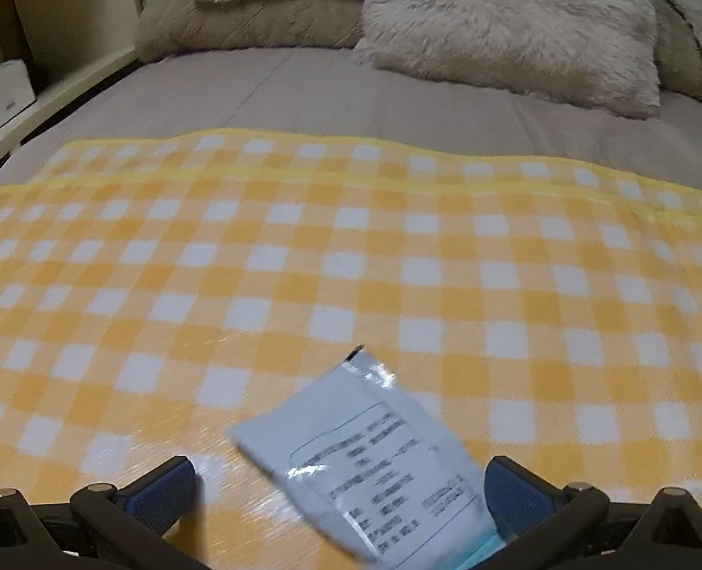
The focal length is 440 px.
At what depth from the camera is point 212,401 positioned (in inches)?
6.41

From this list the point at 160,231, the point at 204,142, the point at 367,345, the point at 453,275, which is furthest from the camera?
the point at 204,142

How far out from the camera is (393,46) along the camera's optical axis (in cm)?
44.5

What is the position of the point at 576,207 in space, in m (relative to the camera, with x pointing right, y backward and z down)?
(0.141, -0.248, -0.053)

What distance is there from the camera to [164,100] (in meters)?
0.419

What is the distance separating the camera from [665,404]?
0.508 ft

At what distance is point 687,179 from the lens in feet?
0.962

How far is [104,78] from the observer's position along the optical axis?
20.07 inches

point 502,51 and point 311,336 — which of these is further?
point 502,51

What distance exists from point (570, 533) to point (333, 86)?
0.443 meters

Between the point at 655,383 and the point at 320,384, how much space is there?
6.05 inches

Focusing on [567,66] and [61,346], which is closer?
[61,346]

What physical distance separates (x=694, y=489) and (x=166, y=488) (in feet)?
0.655

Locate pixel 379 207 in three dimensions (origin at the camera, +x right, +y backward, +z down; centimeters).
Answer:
(1.7, -25.7, -4.6)

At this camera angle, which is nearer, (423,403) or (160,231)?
(423,403)

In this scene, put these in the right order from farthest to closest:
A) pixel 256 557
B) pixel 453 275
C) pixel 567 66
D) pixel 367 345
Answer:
pixel 567 66 > pixel 453 275 > pixel 367 345 > pixel 256 557

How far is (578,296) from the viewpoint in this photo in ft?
0.660

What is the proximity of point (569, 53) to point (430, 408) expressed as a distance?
40.8 centimetres

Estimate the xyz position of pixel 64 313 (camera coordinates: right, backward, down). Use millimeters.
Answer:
(-150, -195, 9)

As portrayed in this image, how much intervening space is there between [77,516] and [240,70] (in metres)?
0.521

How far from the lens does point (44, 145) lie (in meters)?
0.362

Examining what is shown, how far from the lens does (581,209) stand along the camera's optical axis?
0.246m

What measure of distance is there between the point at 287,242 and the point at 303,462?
0.423 feet
